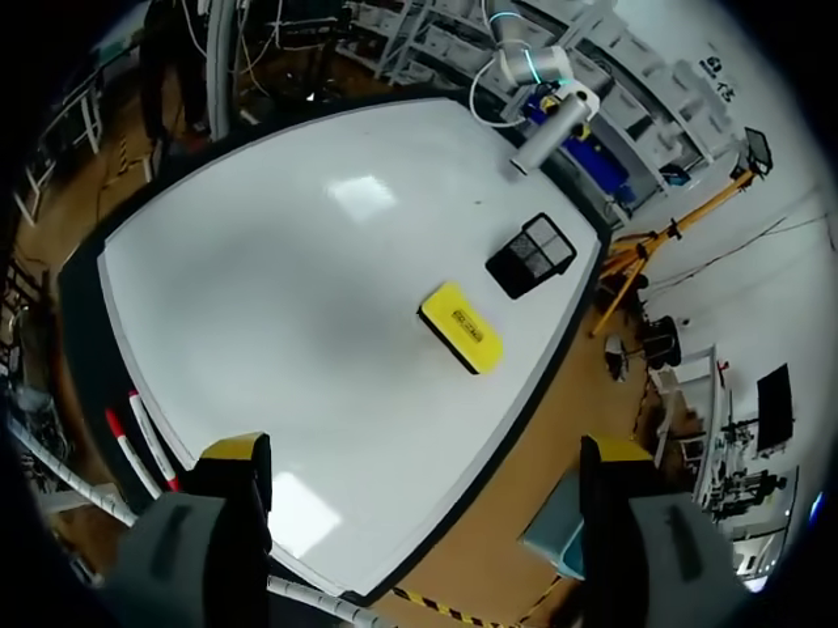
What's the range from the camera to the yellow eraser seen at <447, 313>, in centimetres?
about 31.5cm
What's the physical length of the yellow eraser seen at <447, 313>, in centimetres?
about 10.9cm
